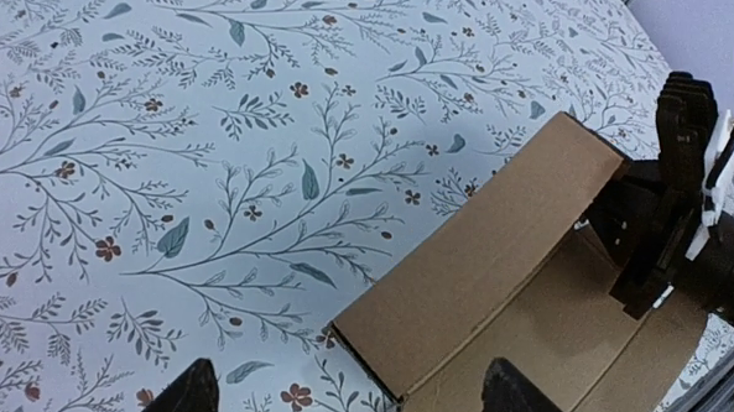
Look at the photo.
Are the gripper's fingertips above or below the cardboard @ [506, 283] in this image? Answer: below
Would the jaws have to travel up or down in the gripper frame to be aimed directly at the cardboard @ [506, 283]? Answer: down
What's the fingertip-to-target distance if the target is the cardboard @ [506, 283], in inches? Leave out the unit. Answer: 4.4
